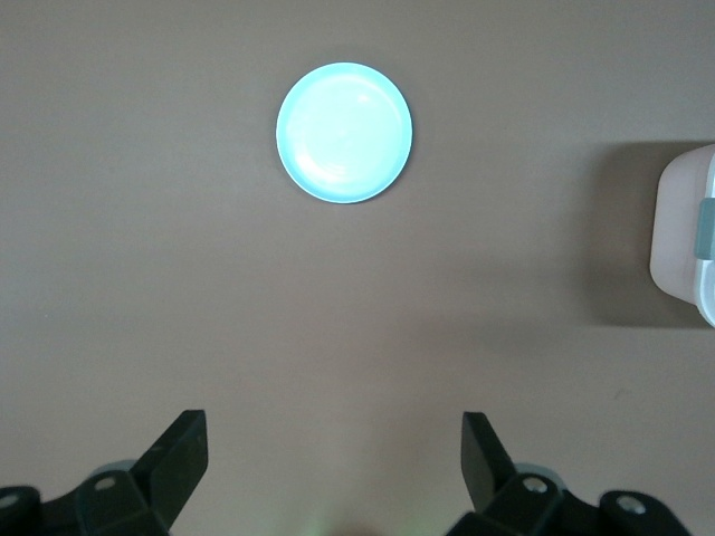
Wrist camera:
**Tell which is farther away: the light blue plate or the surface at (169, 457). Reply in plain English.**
It's the light blue plate.

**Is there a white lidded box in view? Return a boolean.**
True

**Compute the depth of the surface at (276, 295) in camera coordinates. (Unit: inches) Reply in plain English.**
That's 25.4 inches.

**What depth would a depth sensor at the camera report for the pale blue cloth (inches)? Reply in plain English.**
I don't see any pale blue cloth in this image.

